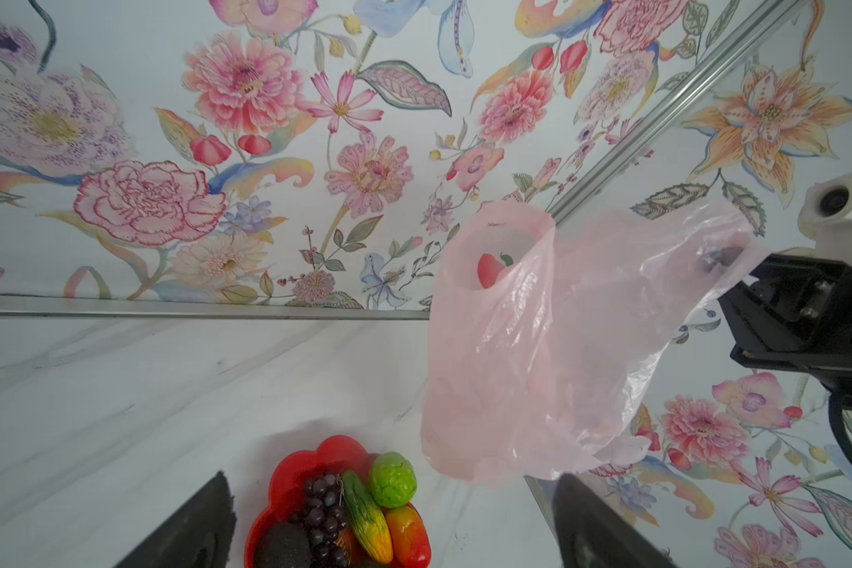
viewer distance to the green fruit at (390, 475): 48.4 centimetres
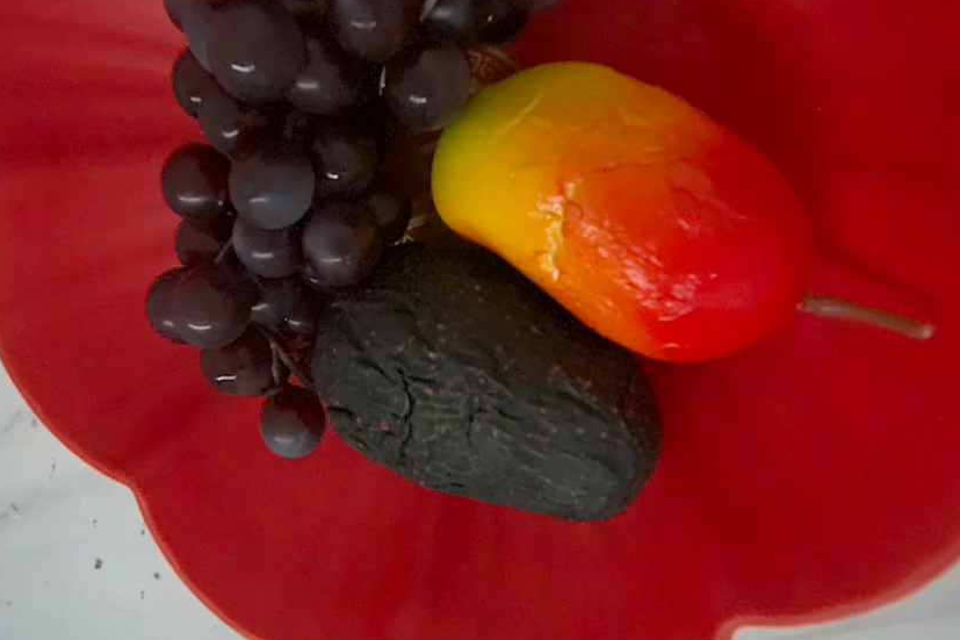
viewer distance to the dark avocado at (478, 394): 16.7 centimetres
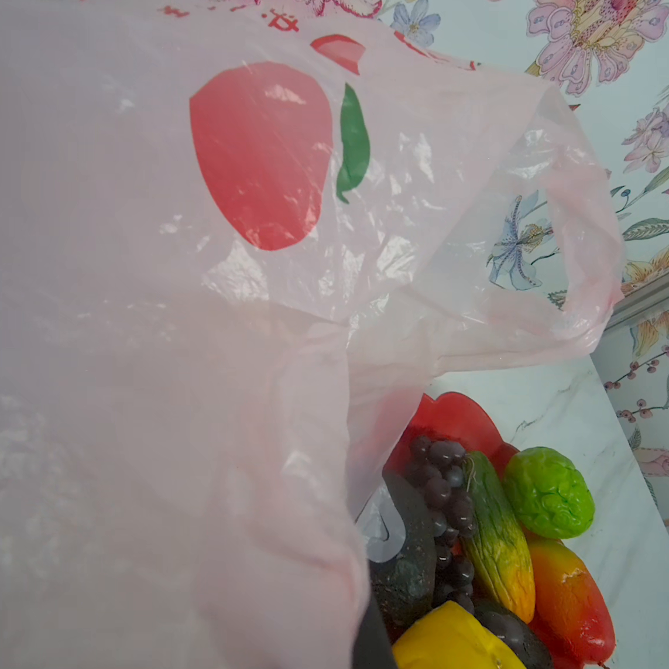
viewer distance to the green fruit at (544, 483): 31.5 centimetres
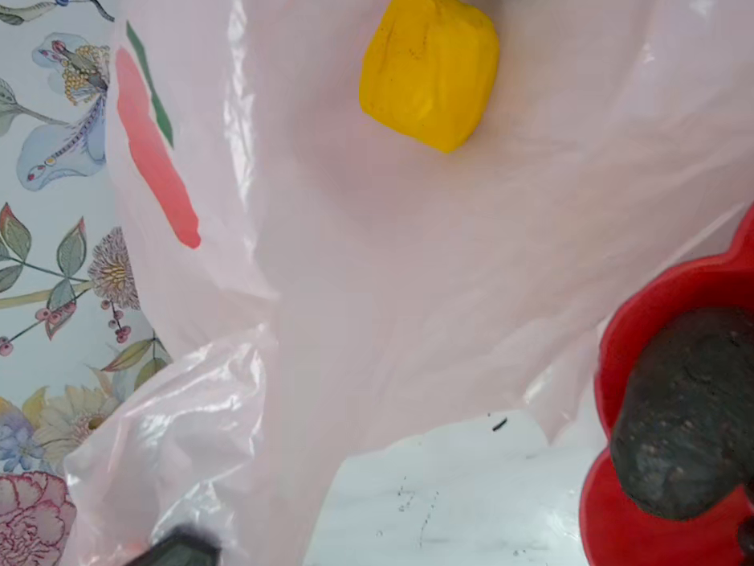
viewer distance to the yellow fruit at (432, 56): 27.8 centimetres
